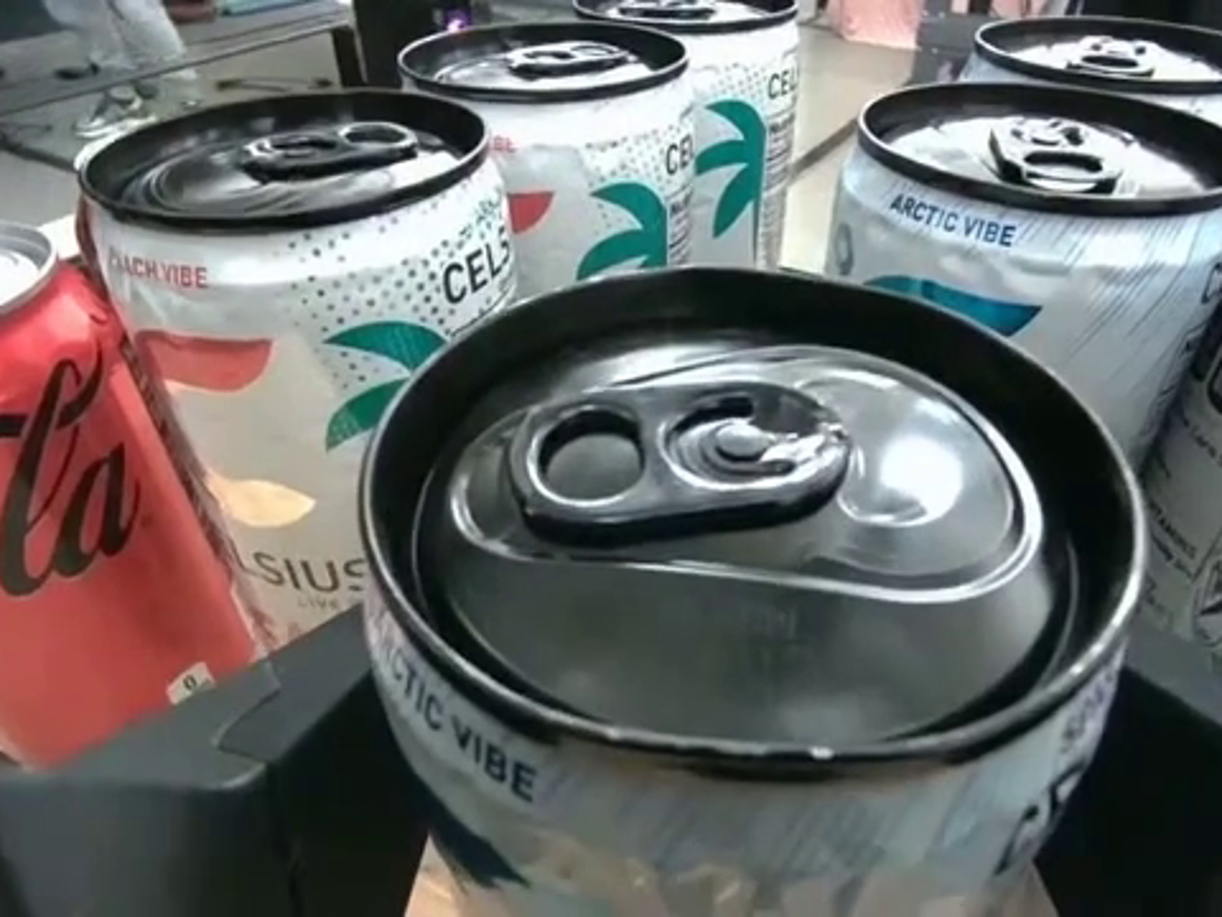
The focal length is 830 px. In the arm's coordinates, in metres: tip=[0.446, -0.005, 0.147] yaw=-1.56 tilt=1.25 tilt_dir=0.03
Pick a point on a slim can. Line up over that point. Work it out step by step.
Slim can: at (579, 87)
Spot straight below the gripper: (730, 595)
Error right in the image ≈ -0.019 m
Error up in the image ≈ 0.071 m
Image right, in the arm's axes = (cos(yaw), sin(yaw)) = (cos(-1.56), sin(-1.56)) = (0.011, -1.000)
Image up, in the arm's axes = (-sin(yaw), cos(yaw)) = (1.000, 0.011)
Move = error right × image right + error up × image up = -0.019 × (0.011, -1.000) + 0.071 × (1.000, 0.011) = (0.071, 0.020) m
New position = tip + move = (0.446, -0.005) + (0.071, 0.020) = (0.517, 0.015) m
Length of the move = √(0.071² + 0.020²) = 0.074 m
Lined up before the move (within 0.02 m)? 0.074 ≥ 0.02, so no
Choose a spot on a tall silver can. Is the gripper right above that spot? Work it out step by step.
Tall silver can: at (1042, 207)
Spot straight below the gripper: (730, 595)
Error right in the image ≈ 0.040 m
Error up in the image ≈ 0.025 m
Image right, in the arm's axes = (cos(yaw), sin(yaw)) = (cos(-1.56), sin(-1.56)) = (0.011, -1.000)
Image up, in the arm's axes = (-sin(yaw), cos(yaw)) = (1.000, 0.011)
Move = error right × image right + error up × image up = 0.040 × (0.011, -1.000) + 0.025 × (1.000, 0.011) = (0.025, -0.040) m
New position = tip + move = (0.446, -0.005) + (0.025, -0.040) = (0.471, -0.045) m
Length of the move = √(0.025² + (-0.040)²) = 0.047 m
Lined up (within 0.02 m)? 0.047 ≥ 0.02, so no
